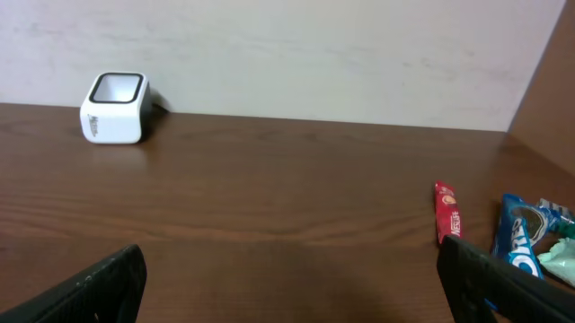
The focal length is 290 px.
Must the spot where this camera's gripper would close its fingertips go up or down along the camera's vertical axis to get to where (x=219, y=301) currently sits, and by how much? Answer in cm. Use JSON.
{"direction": "down", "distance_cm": 9.0}

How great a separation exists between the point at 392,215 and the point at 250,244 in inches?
7.34

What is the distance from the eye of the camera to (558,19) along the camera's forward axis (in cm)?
54.4

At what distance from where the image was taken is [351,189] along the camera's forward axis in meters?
0.416

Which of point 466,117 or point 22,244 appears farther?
point 466,117

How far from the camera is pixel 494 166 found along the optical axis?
20.15 inches

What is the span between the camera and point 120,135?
46.5 centimetres

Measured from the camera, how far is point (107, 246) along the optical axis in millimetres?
298

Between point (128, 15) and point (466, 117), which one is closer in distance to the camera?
point (128, 15)

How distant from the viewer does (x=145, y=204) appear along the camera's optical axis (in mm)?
358

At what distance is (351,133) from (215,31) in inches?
12.58

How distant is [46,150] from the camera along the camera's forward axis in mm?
444

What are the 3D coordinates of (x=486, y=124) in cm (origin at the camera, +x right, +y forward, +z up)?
(45.1, 64.7, 8.1)

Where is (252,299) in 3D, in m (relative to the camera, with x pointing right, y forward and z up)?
(-0.029, 0.262, -0.125)

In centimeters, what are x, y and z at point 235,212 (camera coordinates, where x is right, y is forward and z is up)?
(-6.0, 35.8, -6.4)

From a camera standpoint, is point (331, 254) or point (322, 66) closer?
point (331, 254)

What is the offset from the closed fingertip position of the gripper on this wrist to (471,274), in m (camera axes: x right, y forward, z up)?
(0.049, -0.019, 0.005)

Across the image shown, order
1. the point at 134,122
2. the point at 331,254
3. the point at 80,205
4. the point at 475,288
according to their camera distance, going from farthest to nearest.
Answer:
the point at 134,122 → the point at 80,205 → the point at 331,254 → the point at 475,288

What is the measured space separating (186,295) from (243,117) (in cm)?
40.1

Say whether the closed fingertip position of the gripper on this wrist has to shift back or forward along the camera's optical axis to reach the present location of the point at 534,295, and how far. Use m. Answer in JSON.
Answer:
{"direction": "back", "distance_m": 0.036}

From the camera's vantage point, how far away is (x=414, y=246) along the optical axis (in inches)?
13.10

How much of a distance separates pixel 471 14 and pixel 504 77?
6.26 inches

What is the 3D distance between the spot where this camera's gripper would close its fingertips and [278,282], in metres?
0.201

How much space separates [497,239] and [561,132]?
0.360 m

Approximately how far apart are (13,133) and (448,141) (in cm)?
79.0

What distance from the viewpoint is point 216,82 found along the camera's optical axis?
57.5 cm

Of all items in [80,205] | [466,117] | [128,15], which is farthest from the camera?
[466,117]
